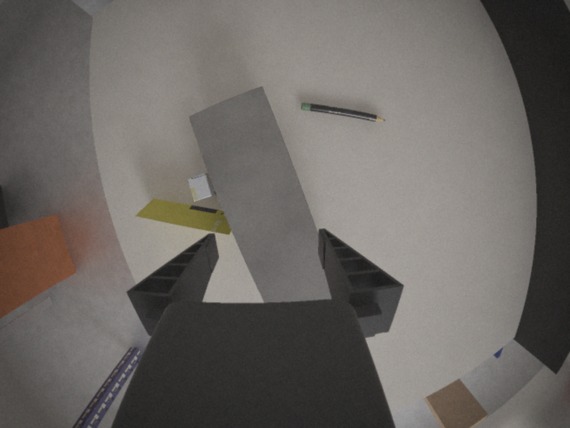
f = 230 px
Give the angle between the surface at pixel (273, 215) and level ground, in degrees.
0 degrees
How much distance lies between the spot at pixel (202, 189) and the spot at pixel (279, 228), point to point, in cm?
10.0 centimeters
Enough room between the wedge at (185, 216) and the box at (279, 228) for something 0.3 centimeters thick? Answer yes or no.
Yes
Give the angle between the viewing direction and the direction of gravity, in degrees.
10 degrees
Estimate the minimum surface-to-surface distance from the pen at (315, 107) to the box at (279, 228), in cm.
4.3 centimeters
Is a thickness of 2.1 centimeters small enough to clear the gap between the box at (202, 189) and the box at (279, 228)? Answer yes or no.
No
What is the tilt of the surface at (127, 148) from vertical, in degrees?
90 degrees
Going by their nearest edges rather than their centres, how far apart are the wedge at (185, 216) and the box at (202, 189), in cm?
1.5 centimeters
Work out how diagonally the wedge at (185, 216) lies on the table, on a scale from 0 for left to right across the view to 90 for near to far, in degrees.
10 degrees
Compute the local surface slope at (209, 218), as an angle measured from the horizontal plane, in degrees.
70 degrees
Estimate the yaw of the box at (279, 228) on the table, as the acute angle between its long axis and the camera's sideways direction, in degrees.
69 degrees
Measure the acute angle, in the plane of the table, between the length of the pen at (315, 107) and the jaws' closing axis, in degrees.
7 degrees
